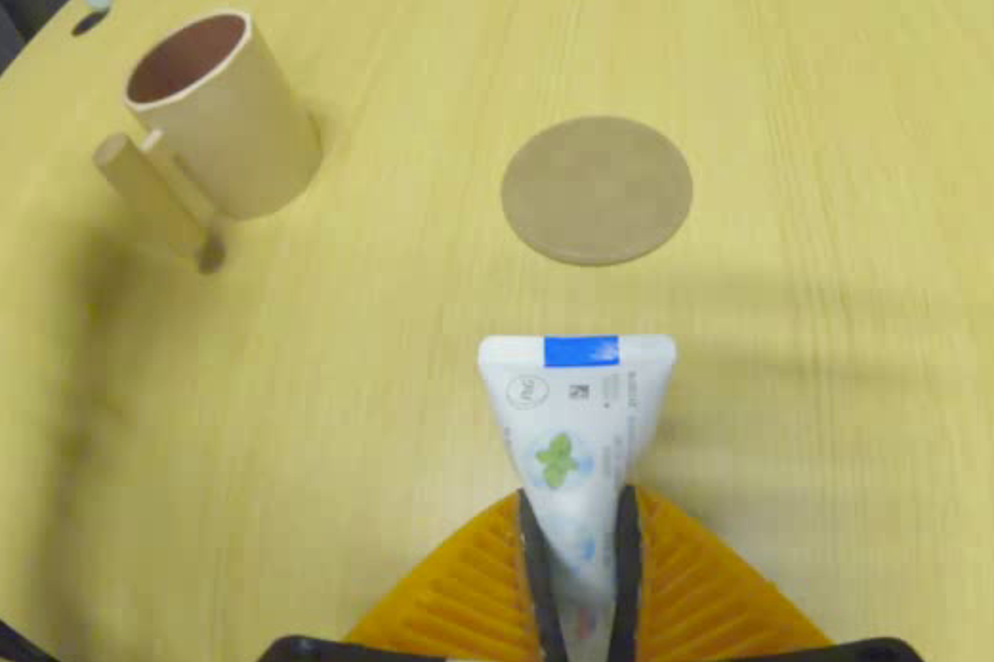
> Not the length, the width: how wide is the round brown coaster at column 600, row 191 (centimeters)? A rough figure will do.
8 centimeters.
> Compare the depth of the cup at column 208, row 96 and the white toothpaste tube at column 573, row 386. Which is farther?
The cup.
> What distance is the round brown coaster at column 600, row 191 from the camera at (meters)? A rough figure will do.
0.27 meters.
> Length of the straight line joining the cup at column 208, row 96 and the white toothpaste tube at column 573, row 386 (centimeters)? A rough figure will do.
20 centimeters.
